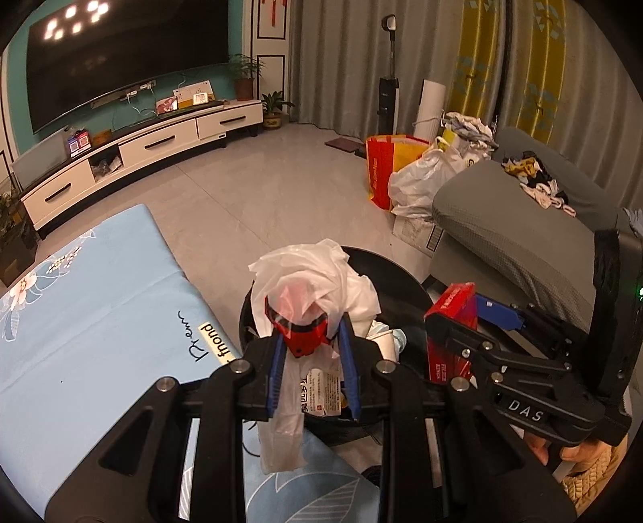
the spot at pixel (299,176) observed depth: 1400 mm.
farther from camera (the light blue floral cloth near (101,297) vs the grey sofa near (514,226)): The grey sofa.
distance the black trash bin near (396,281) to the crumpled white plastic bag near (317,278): 232 mm.
